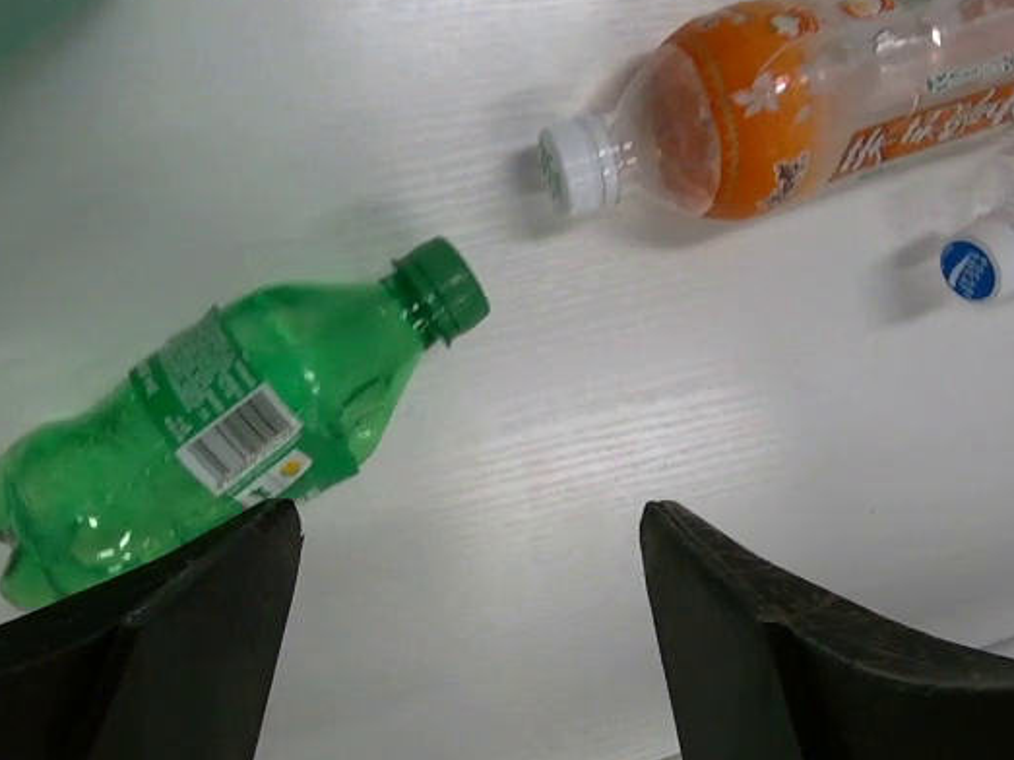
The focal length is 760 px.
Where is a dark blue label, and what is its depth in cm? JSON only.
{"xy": [970, 274], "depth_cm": 27.9}
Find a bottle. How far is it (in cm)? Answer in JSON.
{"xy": [264, 402], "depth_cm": 20.2}
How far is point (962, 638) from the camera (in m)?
0.37
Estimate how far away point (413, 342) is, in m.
0.22
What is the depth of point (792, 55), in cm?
21.7
